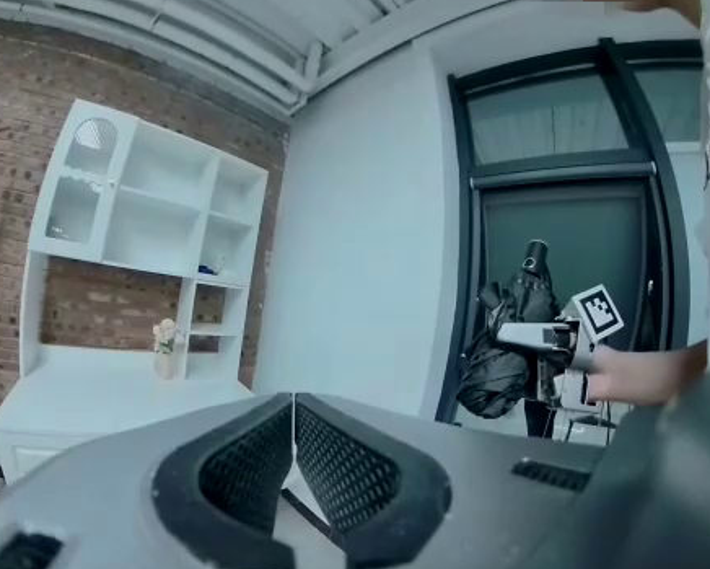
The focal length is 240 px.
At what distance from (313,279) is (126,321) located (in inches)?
40.57

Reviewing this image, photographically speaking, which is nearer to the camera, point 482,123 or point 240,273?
point 240,273

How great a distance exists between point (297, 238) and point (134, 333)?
1076 mm

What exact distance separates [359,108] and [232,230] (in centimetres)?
103.5

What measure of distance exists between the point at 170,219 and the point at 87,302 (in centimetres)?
60.6

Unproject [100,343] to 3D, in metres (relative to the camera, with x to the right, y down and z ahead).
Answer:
(-1.221, 0.317, 0.786)

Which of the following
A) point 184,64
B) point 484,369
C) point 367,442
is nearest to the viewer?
point 367,442

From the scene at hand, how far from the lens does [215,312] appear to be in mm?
1302

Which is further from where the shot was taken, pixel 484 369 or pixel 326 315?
pixel 326 315

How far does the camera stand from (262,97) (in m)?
1.274

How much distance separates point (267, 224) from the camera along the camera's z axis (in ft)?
5.150

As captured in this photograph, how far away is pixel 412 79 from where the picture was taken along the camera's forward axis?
1059 mm

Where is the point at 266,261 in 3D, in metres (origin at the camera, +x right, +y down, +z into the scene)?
(-0.594, -0.155, 1.580)

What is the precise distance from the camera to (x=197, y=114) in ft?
3.606

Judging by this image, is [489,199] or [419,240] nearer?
[419,240]

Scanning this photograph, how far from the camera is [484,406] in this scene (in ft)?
1.022

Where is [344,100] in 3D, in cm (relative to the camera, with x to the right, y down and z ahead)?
(-1.1, -115.4, 134.4)

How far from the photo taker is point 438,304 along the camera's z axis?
919 millimetres

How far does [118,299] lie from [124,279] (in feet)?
0.352

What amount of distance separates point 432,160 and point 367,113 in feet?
1.798

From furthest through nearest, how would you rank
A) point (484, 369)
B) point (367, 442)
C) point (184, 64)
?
point (184, 64), point (484, 369), point (367, 442)

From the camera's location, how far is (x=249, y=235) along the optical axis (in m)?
1.177

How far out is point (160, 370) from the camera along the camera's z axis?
86.7 centimetres
